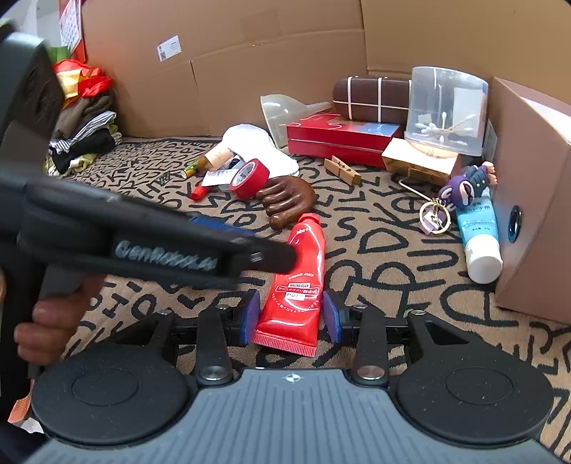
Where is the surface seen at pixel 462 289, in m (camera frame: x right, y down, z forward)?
(0.121, 0.042, 0.160)

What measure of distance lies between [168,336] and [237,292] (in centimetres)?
11.5

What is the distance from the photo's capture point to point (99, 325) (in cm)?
17.2

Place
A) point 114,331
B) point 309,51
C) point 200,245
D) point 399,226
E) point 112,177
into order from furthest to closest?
point 112,177, point 309,51, point 399,226, point 114,331, point 200,245

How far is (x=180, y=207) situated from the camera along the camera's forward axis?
0.311m

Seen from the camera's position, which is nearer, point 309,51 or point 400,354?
point 400,354

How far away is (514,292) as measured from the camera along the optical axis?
128mm

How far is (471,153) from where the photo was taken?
0.721 feet

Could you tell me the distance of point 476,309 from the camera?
0.145 metres

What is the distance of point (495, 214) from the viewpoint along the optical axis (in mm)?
195

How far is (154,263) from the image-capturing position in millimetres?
79

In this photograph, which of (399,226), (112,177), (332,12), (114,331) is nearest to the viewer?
(114,331)

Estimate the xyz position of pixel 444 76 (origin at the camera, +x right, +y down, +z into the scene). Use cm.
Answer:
(15.4, -15.8, 20.6)

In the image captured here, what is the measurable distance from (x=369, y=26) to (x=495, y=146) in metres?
0.230

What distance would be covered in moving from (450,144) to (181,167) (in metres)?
0.403

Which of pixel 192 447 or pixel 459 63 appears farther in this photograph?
pixel 459 63

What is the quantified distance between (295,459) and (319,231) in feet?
0.557

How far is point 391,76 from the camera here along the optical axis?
312 millimetres

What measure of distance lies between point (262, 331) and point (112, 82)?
86.8 cm

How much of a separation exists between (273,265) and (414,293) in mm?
109

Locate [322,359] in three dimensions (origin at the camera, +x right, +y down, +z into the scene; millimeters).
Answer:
(16, 71, 134)

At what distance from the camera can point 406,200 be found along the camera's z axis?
10.12 inches
